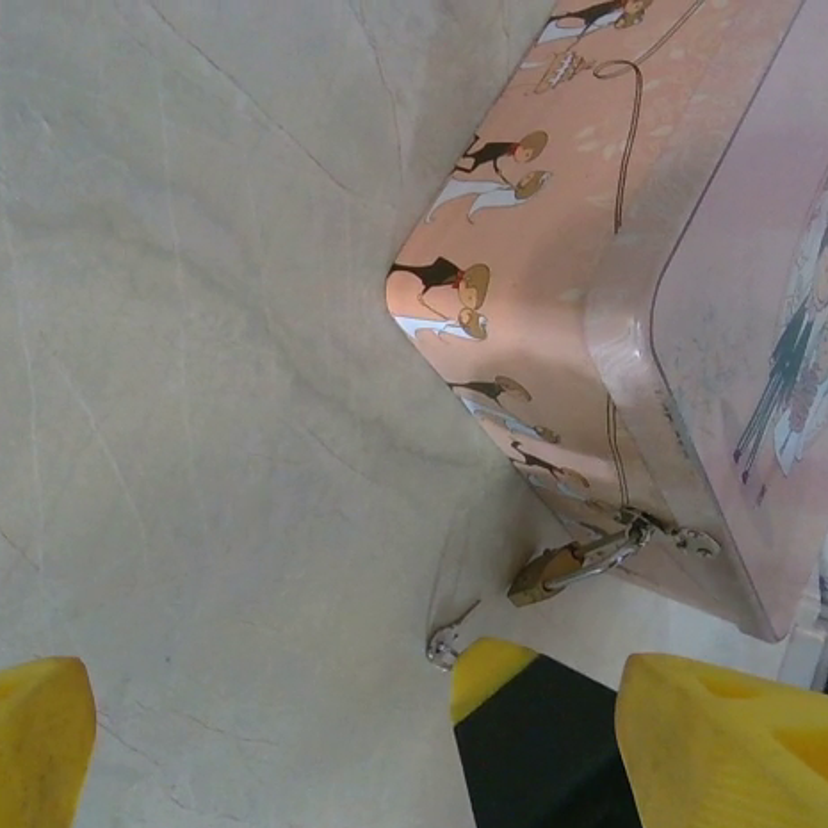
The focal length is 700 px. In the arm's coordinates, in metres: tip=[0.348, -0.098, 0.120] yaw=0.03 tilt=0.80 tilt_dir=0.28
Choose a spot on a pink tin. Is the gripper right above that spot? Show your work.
Pink tin: at (649, 276)
Going straight down, the gripper lands at: (44, 498)
Offset right in the image ≈ 0.104 m
Offset up in the image ≈ 0.048 m
Image right, in the arm's axes = (cos(yaw), sin(yaw)) = (cos(0.03), sin(0.03)) = (1.000, 0.030)
Image up, in the arm's axes = (-sin(yaw), cos(yaw)) = (-0.030, 1.000)
Move = offset right × image right + offset up × image up = 0.104 × (1.000, 0.030) + 0.048 × (-0.030, 1.000) = (0.103, 0.051) m
New position = tip + move = (0.348, -0.098) + (0.103, 0.051) = (0.451, -0.047) m
Distance to move = √(0.103² + 0.051²) = 0.115 m
Lined up (within 0.02 m)? 0.115 ≥ 0.02, so no
